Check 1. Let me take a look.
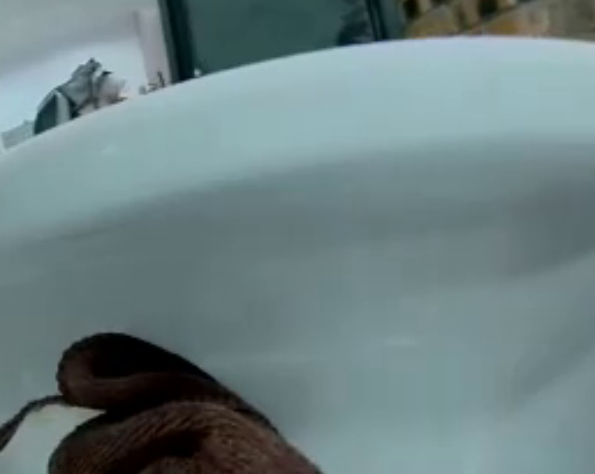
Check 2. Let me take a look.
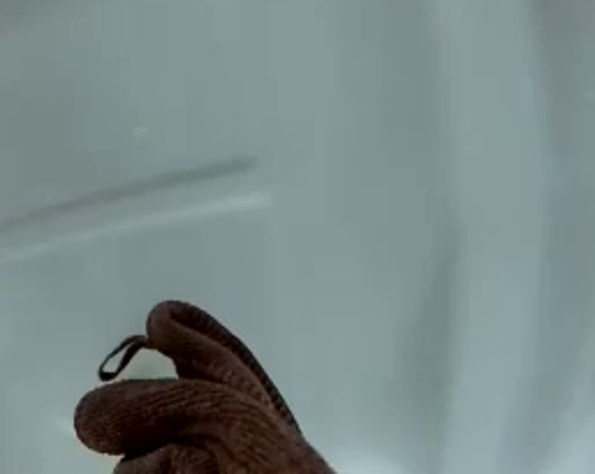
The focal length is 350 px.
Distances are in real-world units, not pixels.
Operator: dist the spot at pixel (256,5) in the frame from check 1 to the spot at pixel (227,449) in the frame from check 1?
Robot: about 0.662 m
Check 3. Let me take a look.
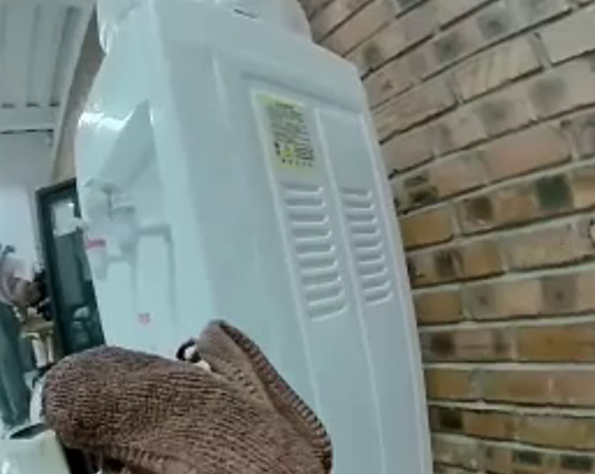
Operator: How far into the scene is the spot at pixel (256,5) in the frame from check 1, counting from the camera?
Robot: about 0.561 m
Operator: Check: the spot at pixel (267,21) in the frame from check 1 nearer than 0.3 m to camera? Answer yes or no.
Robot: no
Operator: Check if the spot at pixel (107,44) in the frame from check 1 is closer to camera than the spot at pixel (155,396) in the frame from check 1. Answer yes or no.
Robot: no
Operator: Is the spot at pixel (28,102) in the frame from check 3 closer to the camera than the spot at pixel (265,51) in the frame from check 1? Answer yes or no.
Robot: no
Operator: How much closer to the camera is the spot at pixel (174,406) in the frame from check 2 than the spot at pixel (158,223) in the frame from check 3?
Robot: 0.225 m
